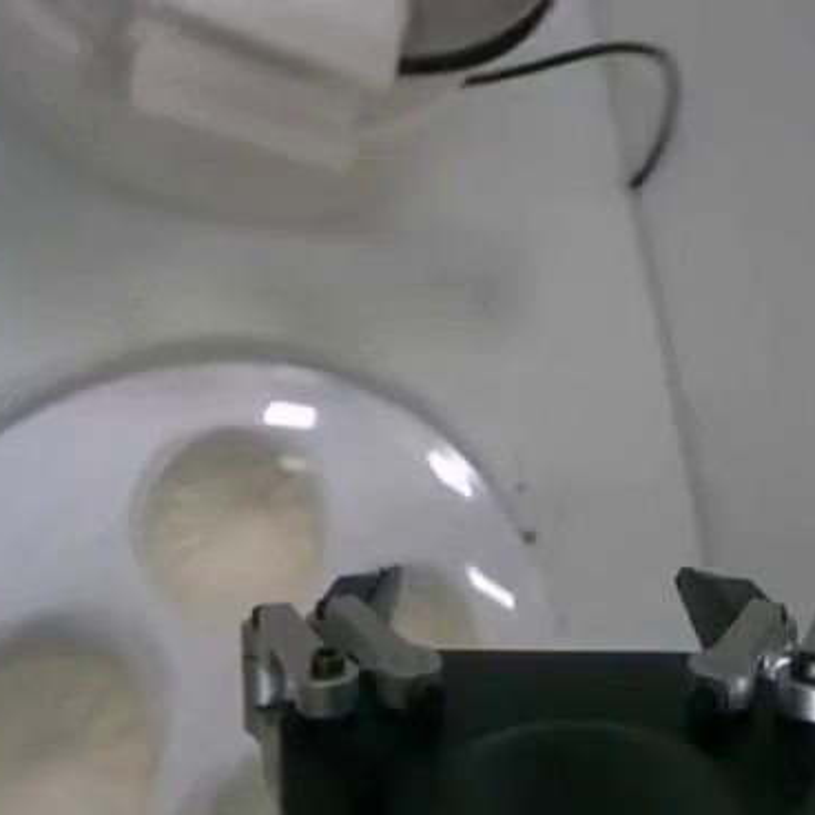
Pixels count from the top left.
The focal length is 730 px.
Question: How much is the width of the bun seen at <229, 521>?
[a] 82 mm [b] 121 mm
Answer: a

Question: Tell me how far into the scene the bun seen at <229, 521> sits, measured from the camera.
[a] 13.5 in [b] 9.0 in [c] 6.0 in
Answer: a

